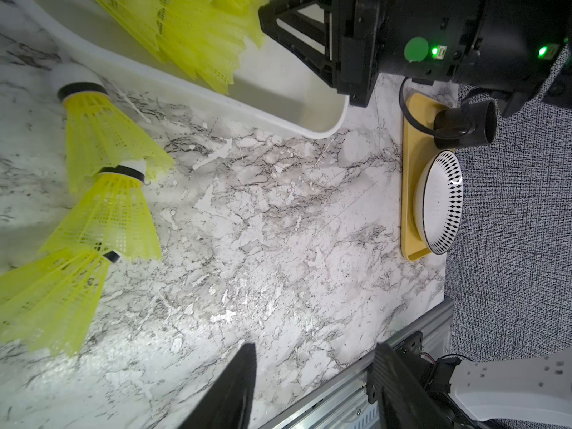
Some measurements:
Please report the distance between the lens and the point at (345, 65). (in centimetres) It's roughly 16.2 centimetres from the lens.
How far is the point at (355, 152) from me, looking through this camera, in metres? It's roughly 0.362 metres from the lens.
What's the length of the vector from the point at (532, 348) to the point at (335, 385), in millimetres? It comes to 539 millimetres.
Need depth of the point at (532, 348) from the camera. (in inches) 20.2 inches from the camera.
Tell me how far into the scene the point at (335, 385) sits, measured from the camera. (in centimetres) 37.0 centimetres or so.
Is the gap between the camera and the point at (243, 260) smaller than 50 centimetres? yes
